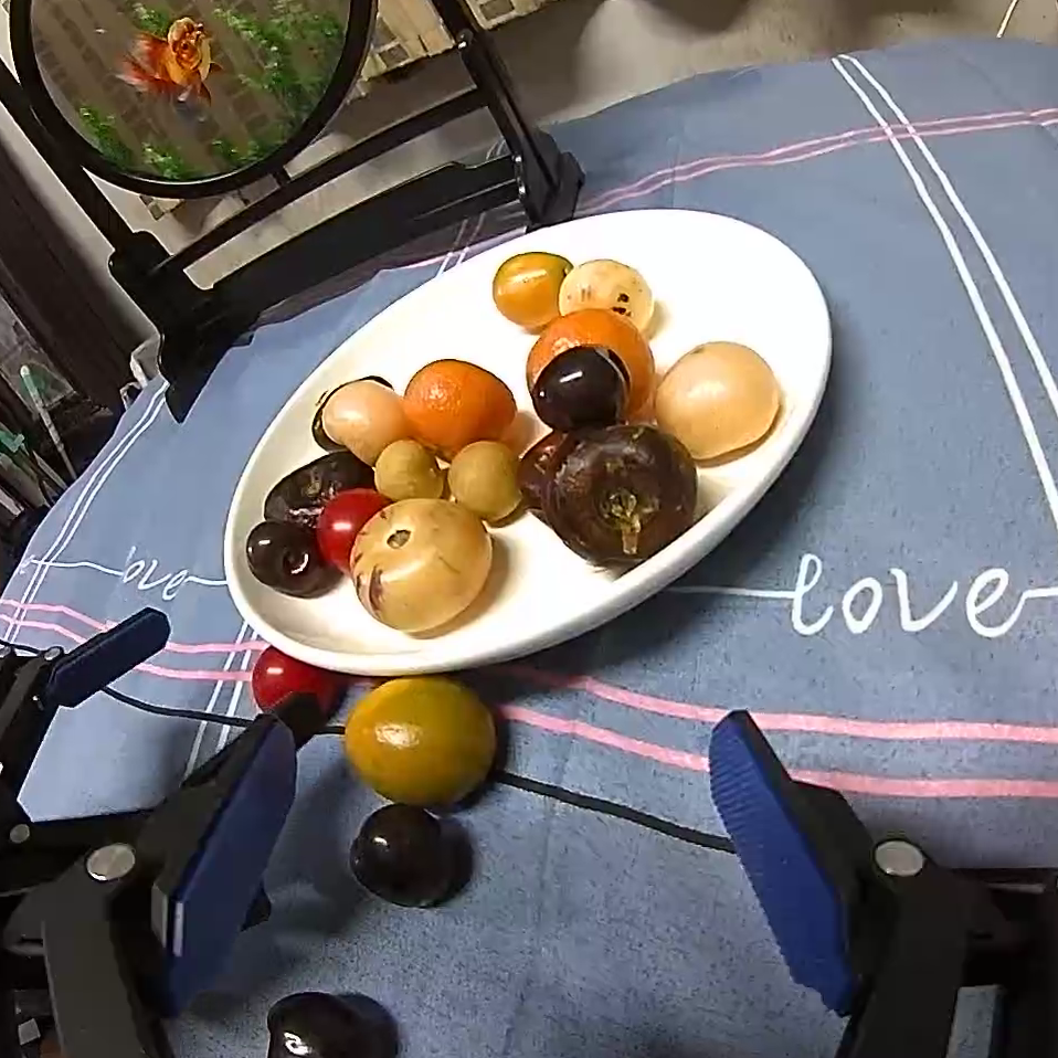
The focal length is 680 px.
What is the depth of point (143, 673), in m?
0.302
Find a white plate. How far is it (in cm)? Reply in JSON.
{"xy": [721, 276], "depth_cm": 25.8}
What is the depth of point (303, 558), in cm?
24.9
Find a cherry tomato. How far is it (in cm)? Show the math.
Location: (340, 520)
Edge pixels: (324, 557), (366, 488)
Size in the image = √((366 − 324)² + (557 − 488)²) = 81 px
True size ≈ 3.0 cm
Distance = focal length × true size ÷ size in the image = 680 × 3.0 ÷ 81 = 25.2 cm
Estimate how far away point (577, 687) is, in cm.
19.4
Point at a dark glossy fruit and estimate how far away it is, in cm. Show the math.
Location: (623, 486)
Edge pixels: (551, 490), (696, 498)
Size in the image = √((696 − 551)² + (498 − 490)²) = 145 px
True size ≈ 4.0 cm
Distance = focal length × true size ÷ size in the image = 680 × 4.0 ÷ 145 = 18.8 cm
